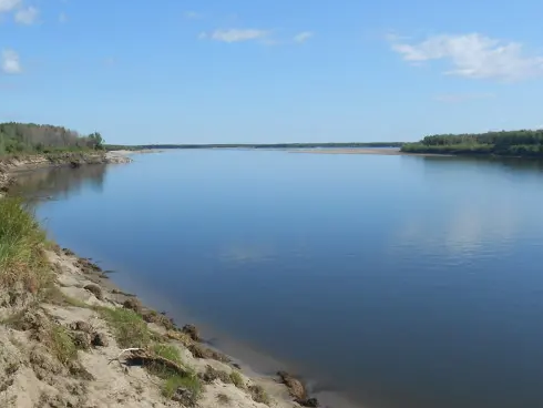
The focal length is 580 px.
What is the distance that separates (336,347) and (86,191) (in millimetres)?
49049

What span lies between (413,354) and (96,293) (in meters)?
7.14

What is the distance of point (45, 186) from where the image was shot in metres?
61.5

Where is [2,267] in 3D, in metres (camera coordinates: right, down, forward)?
(-3.28, 0.80, 7.31)

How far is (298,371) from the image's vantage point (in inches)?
461

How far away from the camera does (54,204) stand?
45219 mm

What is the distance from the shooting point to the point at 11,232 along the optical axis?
8.48 meters

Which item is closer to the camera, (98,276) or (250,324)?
(250,324)

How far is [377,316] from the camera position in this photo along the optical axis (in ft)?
48.7

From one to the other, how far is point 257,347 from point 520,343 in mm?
6006

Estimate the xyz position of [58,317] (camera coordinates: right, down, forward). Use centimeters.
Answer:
(-326, 176, 903)

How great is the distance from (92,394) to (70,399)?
0.35 meters

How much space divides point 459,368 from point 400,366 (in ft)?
3.94

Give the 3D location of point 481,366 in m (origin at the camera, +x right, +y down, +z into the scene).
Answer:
(4.36, 3.37, 11.58)

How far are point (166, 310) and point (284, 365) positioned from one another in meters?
5.06

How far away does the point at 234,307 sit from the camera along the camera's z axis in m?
16.2

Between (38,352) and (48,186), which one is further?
(48,186)

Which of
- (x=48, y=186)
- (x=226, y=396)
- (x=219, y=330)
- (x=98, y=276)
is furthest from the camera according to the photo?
(x=48, y=186)

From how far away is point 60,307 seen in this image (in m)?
9.70

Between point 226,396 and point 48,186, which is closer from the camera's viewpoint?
point 226,396

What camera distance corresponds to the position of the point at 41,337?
24.3 feet

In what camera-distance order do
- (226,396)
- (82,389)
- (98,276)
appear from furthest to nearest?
1. (98,276)
2. (226,396)
3. (82,389)

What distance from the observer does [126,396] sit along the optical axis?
729 centimetres
